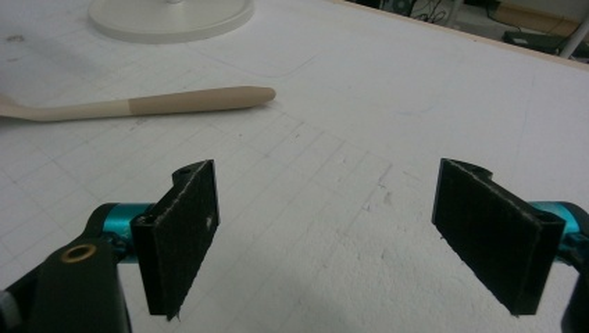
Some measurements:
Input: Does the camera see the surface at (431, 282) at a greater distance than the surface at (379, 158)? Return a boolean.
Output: False
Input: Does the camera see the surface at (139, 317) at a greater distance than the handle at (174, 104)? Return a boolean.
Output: False
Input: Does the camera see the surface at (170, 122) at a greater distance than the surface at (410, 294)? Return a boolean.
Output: True
